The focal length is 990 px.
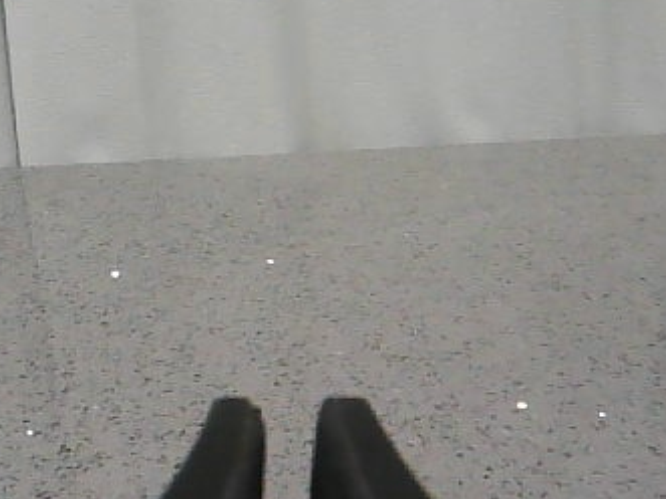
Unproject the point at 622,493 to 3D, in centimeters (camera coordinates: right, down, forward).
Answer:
(8.3, 7.0, 29.6)

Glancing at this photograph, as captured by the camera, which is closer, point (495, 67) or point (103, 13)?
point (103, 13)

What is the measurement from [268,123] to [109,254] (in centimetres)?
19.4

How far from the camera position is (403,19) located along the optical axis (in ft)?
2.086

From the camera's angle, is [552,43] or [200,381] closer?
[200,381]

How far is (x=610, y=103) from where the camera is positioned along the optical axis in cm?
66.2

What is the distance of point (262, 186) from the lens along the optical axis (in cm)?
57.7

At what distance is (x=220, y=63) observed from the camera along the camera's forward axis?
62.3cm

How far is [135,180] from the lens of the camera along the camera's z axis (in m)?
0.598

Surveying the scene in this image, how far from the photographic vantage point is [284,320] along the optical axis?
40.8cm

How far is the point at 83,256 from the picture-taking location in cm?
48.1

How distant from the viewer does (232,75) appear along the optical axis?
2.058 ft

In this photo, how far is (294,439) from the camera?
325 millimetres

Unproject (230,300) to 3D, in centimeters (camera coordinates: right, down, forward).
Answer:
(-4.4, 2.2, 42.6)

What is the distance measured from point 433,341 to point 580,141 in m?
0.299

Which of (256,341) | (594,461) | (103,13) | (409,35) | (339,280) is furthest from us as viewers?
(409,35)

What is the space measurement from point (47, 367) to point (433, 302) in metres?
0.158

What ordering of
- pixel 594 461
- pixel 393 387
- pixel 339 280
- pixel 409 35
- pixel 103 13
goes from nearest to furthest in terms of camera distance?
pixel 594 461, pixel 393 387, pixel 339 280, pixel 103 13, pixel 409 35

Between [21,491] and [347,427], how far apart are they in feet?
0.741

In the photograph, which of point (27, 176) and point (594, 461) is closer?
point (594, 461)

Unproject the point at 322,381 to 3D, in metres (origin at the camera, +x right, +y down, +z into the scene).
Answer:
(-0.004, 0.047, 0.359)

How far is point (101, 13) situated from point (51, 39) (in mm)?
36
